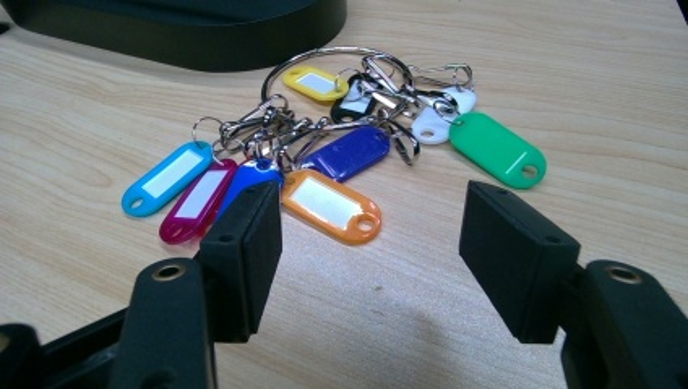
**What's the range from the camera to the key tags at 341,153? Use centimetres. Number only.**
16.6

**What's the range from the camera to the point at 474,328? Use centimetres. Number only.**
12.0

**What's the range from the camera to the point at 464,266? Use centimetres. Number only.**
13.5

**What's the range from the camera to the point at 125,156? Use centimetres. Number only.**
17.7

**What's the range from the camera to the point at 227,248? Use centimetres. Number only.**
6.9

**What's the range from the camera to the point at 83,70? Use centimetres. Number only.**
22.9

